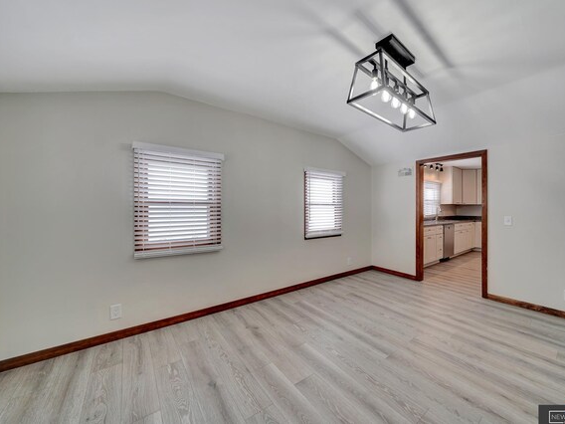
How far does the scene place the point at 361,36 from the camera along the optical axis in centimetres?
166

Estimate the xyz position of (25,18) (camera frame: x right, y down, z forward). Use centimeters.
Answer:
(-135, -102, 128)

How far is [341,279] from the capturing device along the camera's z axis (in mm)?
4112

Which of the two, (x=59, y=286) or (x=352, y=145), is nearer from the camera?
(x=59, y=286)

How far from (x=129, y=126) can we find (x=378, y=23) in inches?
94.9

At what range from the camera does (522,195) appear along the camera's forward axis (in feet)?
9.10

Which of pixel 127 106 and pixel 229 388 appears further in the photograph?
pixel 127 106

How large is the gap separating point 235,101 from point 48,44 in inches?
61.1

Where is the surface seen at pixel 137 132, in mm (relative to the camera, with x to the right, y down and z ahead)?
(-1481, -816, 2437)

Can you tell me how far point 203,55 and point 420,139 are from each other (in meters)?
3.20

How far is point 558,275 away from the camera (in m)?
2.52

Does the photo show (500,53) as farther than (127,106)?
No

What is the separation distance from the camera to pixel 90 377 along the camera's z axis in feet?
6.08

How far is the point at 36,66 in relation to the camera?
67.2 inches

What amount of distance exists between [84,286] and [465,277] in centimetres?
554

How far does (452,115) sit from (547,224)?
5.69 ft

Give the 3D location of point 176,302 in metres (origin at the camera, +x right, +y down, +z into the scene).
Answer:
(-1.19, 1.02, 2.65)

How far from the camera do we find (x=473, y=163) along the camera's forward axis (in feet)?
17.8

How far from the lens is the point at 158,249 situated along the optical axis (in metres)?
2.53

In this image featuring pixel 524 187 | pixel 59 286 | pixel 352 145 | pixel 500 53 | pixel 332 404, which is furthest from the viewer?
pixel 352 145

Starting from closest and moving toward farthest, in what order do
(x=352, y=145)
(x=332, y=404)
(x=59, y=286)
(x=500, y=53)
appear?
(x=332, y=404) → (x=500, y=53) → (x=59, y=286) → (x=352, y=145)

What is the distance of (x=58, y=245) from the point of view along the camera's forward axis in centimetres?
213

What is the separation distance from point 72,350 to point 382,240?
4.62 metres
